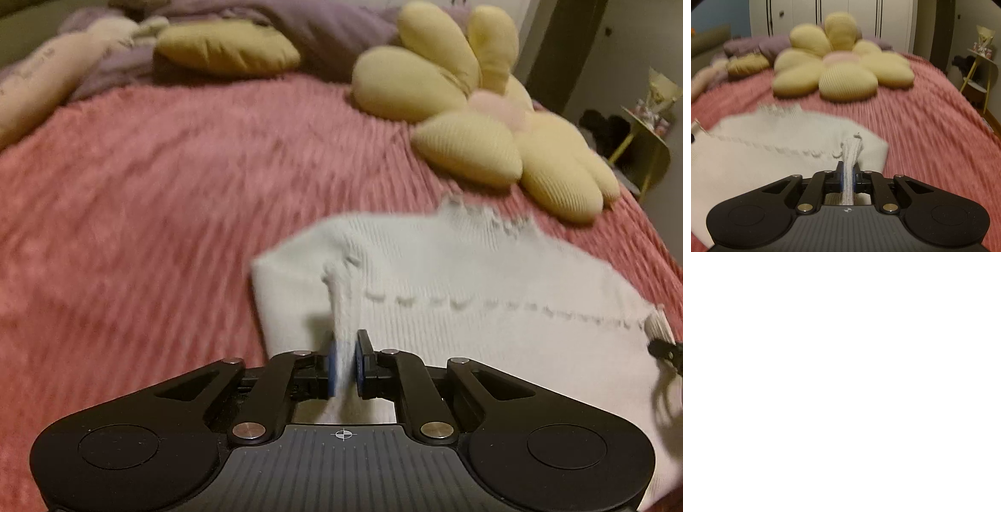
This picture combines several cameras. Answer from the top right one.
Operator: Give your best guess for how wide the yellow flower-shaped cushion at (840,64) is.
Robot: 6 in
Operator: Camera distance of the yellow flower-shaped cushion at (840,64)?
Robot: 15 in
